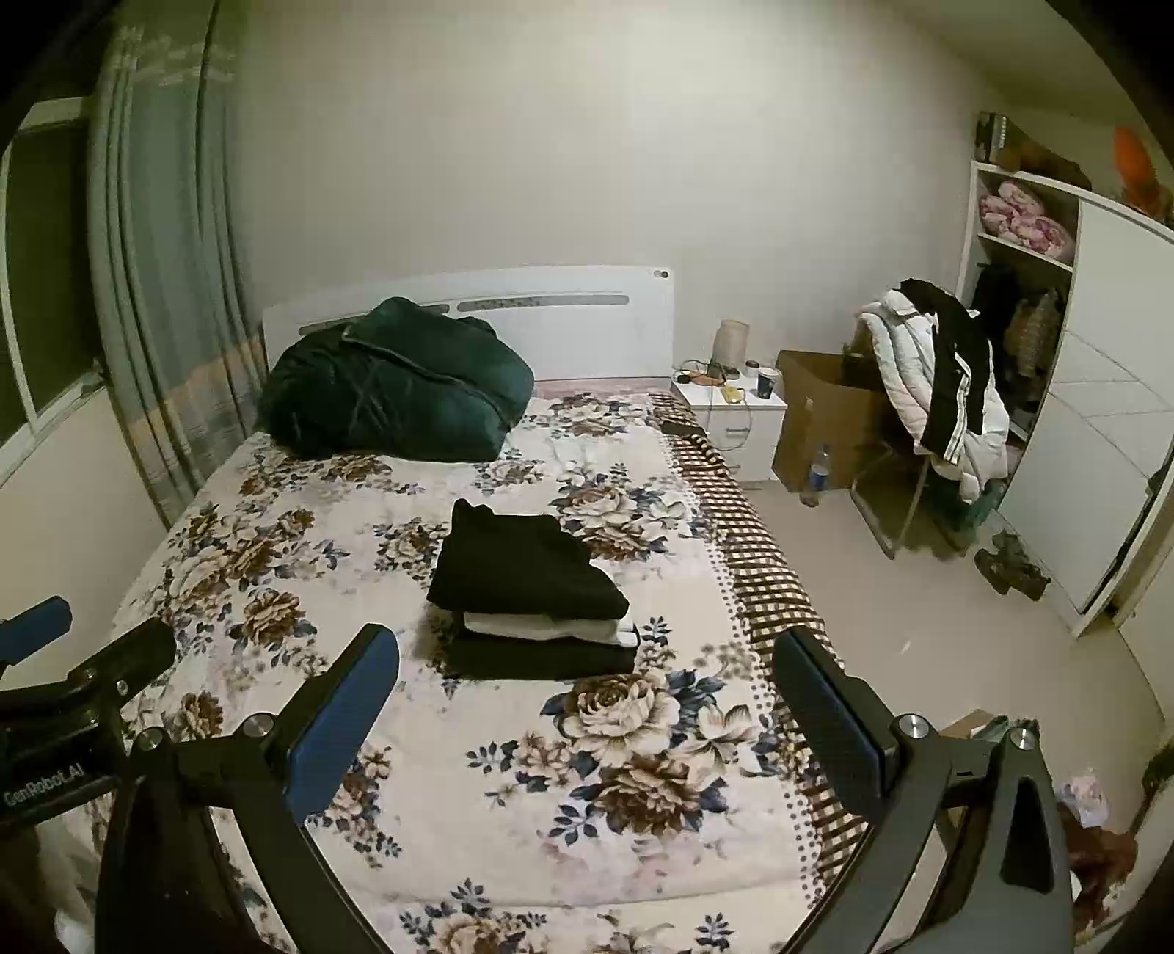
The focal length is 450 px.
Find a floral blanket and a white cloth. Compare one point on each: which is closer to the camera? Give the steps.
Floral blanket: pixel (650, 809), depth: about 61.0 cm
White cloth: pixel (495, 624), depth: about 78.9 cm
Compare the depths: 61.0 < 78.9
Answer: floral blanket
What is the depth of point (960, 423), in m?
1.306
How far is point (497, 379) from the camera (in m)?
1.611
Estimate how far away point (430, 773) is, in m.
0.651
